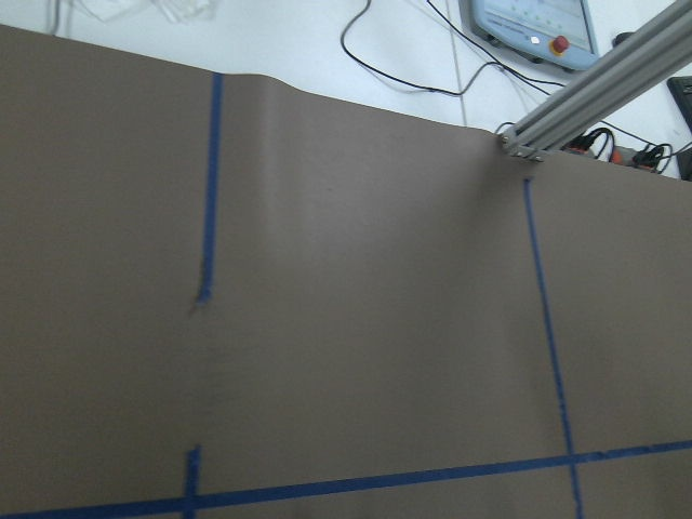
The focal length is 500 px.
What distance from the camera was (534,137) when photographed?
62.8 centimetres

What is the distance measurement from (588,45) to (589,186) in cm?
42.1

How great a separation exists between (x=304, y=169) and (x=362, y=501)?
0.319 meters

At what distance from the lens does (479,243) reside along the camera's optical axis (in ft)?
1.916

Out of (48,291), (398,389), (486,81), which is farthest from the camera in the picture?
(486,81)

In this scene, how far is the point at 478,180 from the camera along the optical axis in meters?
0.615

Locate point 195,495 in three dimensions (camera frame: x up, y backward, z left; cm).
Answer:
(-17.9, -38.3, 11.5)

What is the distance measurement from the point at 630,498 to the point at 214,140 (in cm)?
59.4

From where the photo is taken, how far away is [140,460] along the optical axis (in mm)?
376

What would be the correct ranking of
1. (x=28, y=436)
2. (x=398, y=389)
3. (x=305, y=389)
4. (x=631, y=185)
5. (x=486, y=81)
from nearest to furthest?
(x=28, y=436) → (x=305, y=389) → (x=398, y=389) → (x=631, y=185) → (x=486, y=81)

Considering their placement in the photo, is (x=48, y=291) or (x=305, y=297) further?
(x=305, y=297)

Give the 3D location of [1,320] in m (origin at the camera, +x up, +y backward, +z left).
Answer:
(-0.043, -0.367, 0.253)

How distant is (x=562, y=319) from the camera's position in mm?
601

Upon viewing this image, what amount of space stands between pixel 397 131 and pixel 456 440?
344 millimetres

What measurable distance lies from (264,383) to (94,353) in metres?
0.136

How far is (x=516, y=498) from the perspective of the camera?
1.634 feet

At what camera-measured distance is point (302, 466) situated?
1.387ft

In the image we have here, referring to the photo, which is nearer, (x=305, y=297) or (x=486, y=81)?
(x=305, y=297)

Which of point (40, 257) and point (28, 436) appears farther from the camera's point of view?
point (40, 257)

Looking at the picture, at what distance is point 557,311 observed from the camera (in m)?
0.601

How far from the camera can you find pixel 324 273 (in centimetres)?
48.9

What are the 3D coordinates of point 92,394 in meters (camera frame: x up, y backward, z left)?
(-0.100, -0.376, 0.190)

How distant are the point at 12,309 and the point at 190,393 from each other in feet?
0.476
